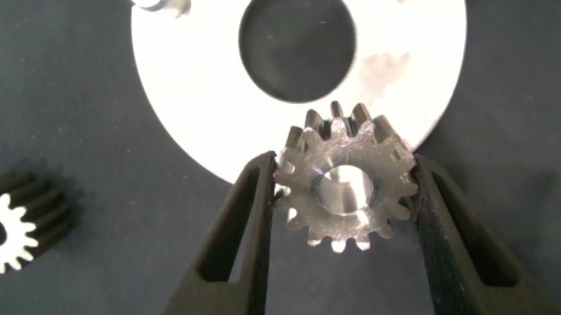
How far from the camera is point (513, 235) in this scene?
0.610 feet

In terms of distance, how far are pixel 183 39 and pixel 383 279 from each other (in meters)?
0.15

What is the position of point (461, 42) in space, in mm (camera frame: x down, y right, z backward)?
(-49, 77, -163)

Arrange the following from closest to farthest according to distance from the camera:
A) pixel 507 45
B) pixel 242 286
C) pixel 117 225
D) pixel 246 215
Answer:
1. pixel 242 286
2. pixel 246 215
3. pixel 507 45
4. pixel 117 225

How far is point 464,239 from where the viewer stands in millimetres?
91

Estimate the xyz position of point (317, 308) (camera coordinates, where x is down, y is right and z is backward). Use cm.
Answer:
(8.1, 2.0, -20.4)

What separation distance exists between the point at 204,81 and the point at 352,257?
11.1 cm

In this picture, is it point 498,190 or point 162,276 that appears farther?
point 162,276

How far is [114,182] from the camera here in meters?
0.19

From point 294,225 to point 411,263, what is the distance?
0.349 feet

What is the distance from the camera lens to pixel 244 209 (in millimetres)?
100

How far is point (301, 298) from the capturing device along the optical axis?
0.20 metres

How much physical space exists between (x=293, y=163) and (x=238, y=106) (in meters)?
0.07

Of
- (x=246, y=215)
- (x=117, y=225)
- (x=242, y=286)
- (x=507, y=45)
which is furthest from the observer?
(x=117, y=225)

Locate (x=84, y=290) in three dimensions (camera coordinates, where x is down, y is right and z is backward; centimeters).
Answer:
(7.1, -10.3, -21.1)

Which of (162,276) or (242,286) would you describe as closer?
(242,286)

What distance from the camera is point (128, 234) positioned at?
0.658 ft

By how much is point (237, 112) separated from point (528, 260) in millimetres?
163

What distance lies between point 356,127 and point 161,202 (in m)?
0.12

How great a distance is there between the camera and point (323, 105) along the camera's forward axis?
173 millimetres

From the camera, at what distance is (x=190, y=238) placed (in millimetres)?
199

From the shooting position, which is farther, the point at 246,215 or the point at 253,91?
the point at 253,91

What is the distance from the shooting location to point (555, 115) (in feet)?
0.56
